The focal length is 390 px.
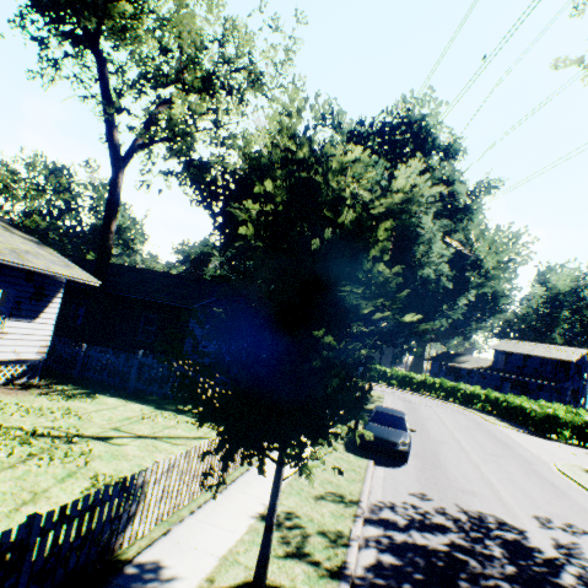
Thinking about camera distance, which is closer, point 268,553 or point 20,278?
point 268,553

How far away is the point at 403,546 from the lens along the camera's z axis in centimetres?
821

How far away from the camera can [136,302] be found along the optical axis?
23.8 meters

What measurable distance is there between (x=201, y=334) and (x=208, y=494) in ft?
53.0

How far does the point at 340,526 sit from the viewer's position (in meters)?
8.40

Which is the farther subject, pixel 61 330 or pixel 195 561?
pixel 61 330

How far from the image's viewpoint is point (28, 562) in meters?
4.57

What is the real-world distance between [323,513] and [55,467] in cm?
615

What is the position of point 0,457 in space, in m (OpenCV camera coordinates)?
(-6.55, 3.67, 8.94)

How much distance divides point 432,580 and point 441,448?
41.6 feet

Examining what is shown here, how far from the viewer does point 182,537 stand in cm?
688

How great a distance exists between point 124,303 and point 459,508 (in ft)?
67.4

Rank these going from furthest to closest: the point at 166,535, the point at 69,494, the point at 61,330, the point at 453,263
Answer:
the point at 453,263 → the point at 61,330 → the point at 69,494 → the point at 166,535

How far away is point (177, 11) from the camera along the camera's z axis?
21.8 m

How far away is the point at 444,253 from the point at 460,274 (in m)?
8.84

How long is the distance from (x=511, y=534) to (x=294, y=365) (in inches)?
361

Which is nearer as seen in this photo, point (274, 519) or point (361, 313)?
point (361, 313)

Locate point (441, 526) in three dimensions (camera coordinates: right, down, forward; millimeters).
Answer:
(3723, 5841, 9638)

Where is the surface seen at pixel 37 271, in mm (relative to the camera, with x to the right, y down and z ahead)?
(-9954, -839, 15653)

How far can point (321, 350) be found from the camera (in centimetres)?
479

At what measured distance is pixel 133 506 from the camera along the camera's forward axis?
6381 millimetres

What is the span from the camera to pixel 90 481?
854cm

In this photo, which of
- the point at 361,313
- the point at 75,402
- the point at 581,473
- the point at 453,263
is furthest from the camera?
the point at 453,263
